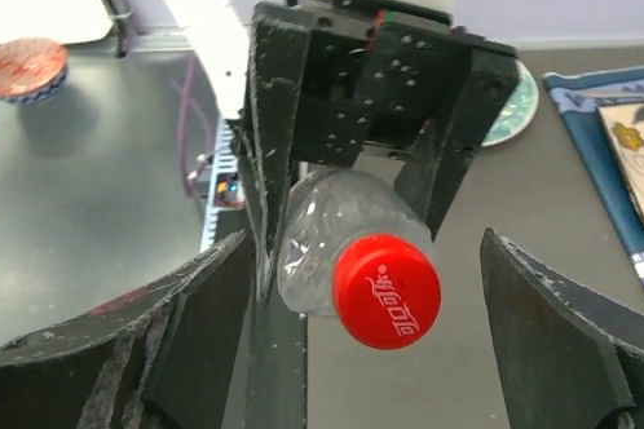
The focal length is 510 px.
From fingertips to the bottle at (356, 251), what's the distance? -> 1.1 centimeters
